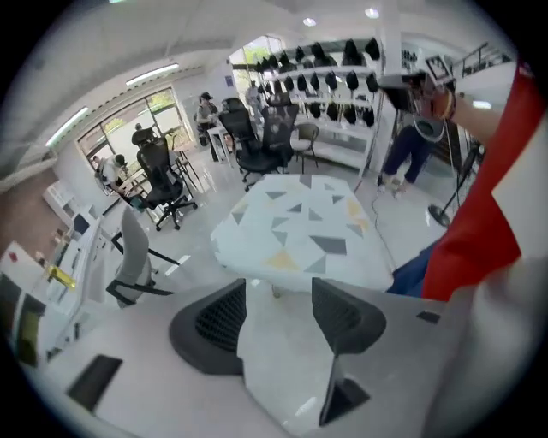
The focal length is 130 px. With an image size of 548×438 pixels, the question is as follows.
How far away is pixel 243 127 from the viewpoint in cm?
132.8

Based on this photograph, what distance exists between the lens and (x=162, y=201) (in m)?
1.181

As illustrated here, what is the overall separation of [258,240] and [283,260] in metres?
0.104

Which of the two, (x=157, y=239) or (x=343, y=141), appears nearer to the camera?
(x=157, y=239)

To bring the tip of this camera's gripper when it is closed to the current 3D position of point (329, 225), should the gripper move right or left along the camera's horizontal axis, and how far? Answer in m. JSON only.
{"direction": "right", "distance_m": 0.165}

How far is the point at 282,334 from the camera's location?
0.674m

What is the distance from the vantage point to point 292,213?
46.2 cm

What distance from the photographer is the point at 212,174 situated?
2.334 m

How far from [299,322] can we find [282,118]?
189.6 centimetres

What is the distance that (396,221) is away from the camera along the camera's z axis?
3.790ft

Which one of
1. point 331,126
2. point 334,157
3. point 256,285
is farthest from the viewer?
point 334,157

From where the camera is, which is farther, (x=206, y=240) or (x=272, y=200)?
(x=206, y=240)

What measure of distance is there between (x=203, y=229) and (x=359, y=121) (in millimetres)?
2454

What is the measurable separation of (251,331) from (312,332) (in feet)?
1.344

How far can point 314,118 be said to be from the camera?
5.327ft

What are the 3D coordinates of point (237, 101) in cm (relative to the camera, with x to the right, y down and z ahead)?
(-44.1, -131.3, 113.4)

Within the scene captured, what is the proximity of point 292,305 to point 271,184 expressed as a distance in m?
0.811

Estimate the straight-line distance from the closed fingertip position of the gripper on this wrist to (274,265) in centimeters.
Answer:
24.4

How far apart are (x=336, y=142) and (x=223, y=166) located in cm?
231.7

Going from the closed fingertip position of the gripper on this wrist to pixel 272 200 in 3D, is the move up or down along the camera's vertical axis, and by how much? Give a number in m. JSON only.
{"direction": "up", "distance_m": 0.122}

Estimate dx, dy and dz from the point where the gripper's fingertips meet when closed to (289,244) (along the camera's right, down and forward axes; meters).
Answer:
(0.031, 0.027, 0.267)

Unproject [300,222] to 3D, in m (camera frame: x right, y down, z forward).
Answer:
(0.081, 0.019, 0.427)

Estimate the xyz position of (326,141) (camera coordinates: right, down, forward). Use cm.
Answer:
(98.6, -149.9, 224.4)

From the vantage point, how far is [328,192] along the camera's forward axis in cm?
52.5

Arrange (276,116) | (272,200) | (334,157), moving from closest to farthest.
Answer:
(272,200)
(276,116)
(334,157)

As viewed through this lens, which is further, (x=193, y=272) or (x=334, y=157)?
(x=334, y=157)

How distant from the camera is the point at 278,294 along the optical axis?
847 millimetres
